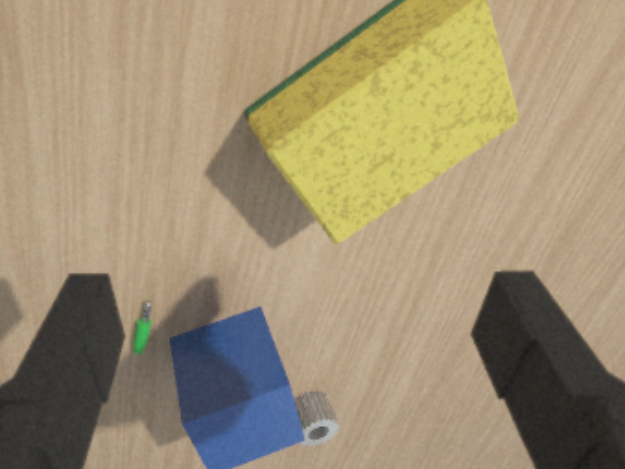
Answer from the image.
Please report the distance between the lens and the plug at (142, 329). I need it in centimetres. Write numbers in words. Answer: twenty-five centimetres
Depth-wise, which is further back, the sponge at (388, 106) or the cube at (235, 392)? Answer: the cube
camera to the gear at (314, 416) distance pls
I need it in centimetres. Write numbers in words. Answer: thirty-three centimetres
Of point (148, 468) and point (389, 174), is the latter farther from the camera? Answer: nope
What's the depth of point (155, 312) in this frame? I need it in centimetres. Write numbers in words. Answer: twenty-five centimetres
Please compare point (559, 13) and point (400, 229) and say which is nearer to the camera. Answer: point (559, 13)
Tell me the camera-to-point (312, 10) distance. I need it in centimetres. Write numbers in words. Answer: nineteen centimetres
